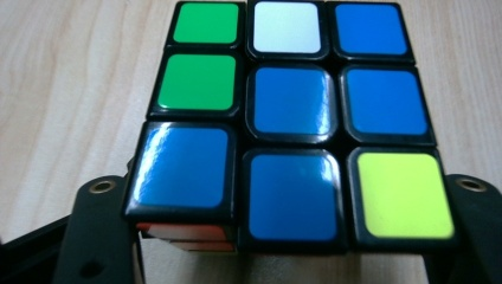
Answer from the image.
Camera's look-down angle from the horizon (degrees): 66
